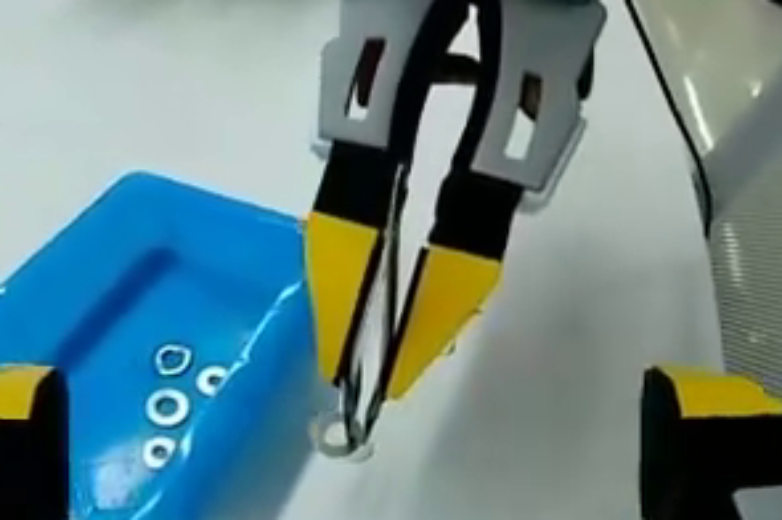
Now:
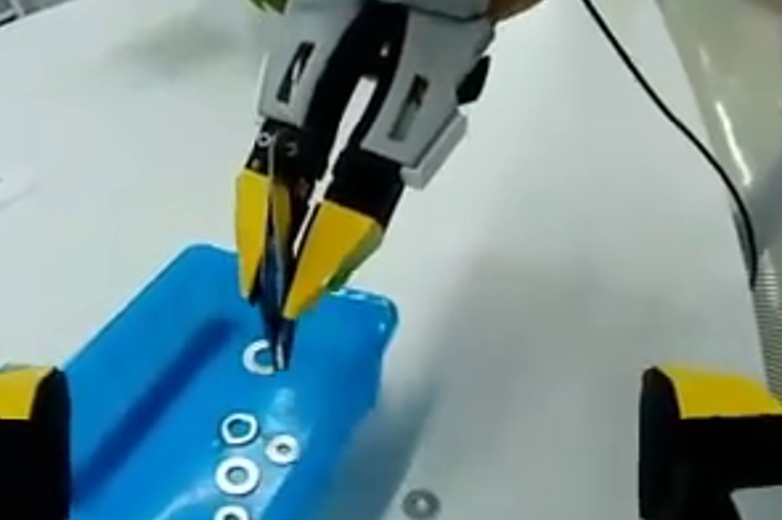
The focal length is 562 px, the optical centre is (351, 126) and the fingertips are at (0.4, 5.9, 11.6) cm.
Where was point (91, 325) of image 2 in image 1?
[23, 253]
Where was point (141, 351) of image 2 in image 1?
[74, 281]
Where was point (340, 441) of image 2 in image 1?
[273, 374]
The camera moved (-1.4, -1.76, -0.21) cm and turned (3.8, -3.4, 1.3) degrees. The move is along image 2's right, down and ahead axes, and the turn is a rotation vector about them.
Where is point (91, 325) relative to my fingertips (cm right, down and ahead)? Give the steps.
Match in image 1: (23, 253)
Lens distortion: too large to triangulate
Estimated depth ≈ 30.4 cm
Right of the camera ≈ -16.0 cm
Down from the camera ≈ 12.2 cm
From the fingertips = (right, down, depth) - fingertips = (-16.0, 12.2, 30.4) - (0.4, 5.9, 11.6) = (-16.4, 6.3, 18.8) cm
Would the fingertips close on that exact spot? no
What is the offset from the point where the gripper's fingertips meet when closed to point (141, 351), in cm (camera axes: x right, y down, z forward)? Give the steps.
Match in image 1: (74, 281)
Lens distortion: too large to triangulate
Estimated depth ≈ 25.4 cm
Right of the camera ≈ -10.6 cm
Down from the camera ≈ 11.4 cm
From the fingertips = (right, down, depth) - fingertips = (-10.6, 11.4, 25.4) - (0.4, 5.9, 11.6) = (-11.0, 5.5, 13.8) cm
Would the fingertips close on that exact spot? no
